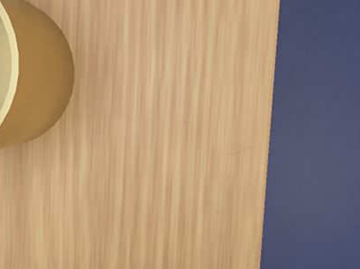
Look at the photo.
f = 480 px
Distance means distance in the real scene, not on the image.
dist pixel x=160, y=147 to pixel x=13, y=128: 9.9 cm
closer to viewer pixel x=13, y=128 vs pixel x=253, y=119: pixel x=13, y=128
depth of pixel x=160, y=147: 29.5 cm
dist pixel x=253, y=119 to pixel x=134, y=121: 7.2 cm
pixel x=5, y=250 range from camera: 30.4 cm
